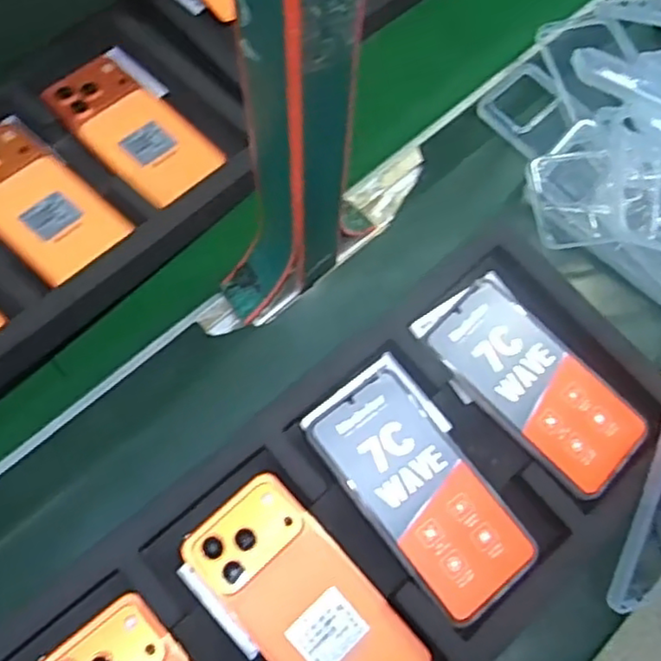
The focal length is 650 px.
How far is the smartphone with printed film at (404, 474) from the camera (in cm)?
43.6
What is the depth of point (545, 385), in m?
0.463
